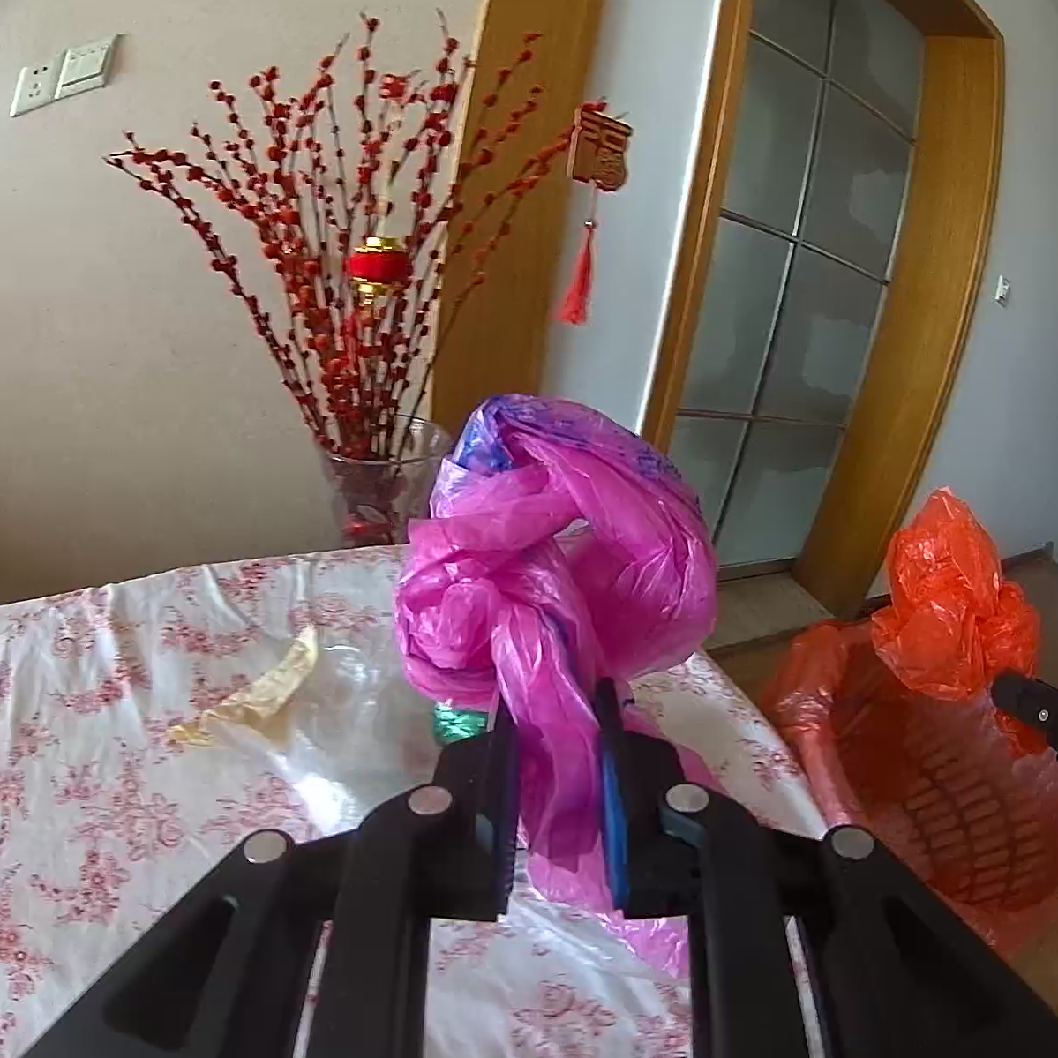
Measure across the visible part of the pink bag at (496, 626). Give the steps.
True size ≈ 6.1 cm
Endpoints: (396, 590), (635, 676)
Apparent size = sqrt((635 - 396)^2 + (676 - 590)^2) = 254 px
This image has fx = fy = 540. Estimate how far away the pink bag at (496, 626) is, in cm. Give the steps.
Depth = focal length * true size / apparent size = 540 * 6.1 / 254 = 13.0 cm
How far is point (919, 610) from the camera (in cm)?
21.5
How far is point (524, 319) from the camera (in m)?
0.717
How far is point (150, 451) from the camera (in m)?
0.614
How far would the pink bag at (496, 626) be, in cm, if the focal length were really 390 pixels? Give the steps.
Depth = focal length * true size / apparent size = 390 * 6.1 / 254 = 9.4 cm
